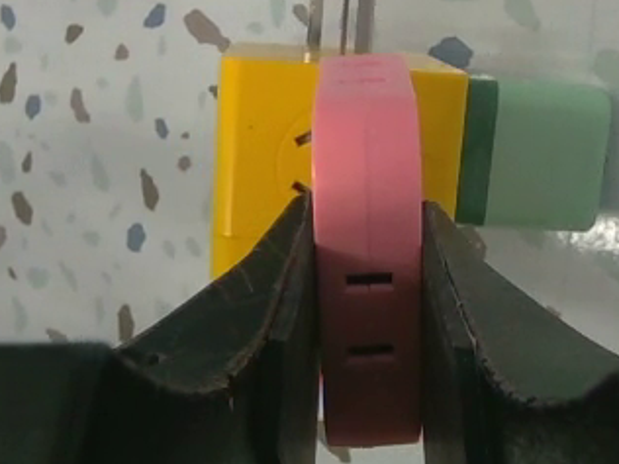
Query: Which of the two, the pink plug seen at (x=367, y=214) or the cube, is further from the camera?
Result: The farther one is the cube.
Query: Before I do anything, I need to know how wide the pink plug seen at (x=367, y=214) is.
Result: Roughly 1.6 centimetres.
Query: Length of the pink plug seen at (x=367, y=214)?
Result: around 6.7 centimetres
Query: Kindly provide the distance between the pink plug seen at (x=367, y=214) and the green plug seen at (x=537, y=155).
Result: Approximately 10.0 centimetres.
